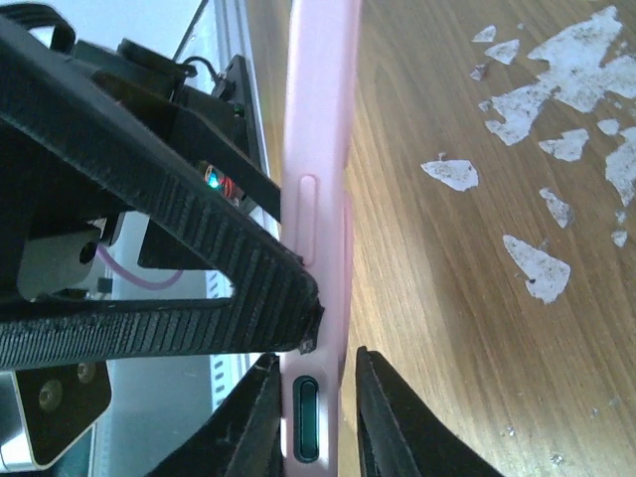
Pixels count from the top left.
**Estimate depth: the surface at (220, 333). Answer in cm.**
7.2 cm

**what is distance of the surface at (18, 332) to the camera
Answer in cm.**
7.0 cm

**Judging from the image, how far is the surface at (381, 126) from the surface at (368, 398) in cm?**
20.6 cm

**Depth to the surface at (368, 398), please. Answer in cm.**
7.3 cm

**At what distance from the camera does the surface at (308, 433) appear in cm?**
7.9 cm

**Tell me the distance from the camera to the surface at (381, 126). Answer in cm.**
24.9 cm

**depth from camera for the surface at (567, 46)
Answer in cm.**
16.8 cm

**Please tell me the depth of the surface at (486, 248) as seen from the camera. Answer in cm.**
18.0 cm

